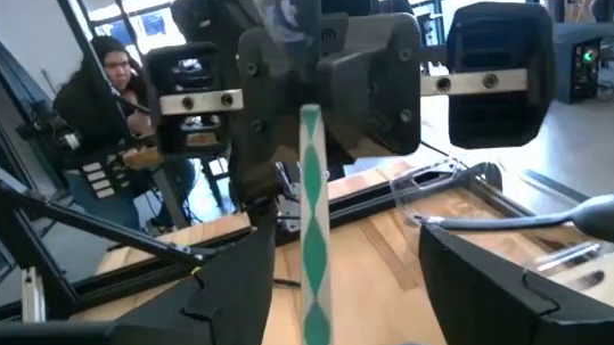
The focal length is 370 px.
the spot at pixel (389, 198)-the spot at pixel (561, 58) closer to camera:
spot at pixel (389, 198)
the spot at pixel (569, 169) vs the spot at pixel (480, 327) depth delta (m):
2.044
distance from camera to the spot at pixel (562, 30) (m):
3.083
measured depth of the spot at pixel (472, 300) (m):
0.077
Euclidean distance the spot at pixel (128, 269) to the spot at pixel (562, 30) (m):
3.729
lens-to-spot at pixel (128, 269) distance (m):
0.679
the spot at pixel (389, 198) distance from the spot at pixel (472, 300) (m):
0.620
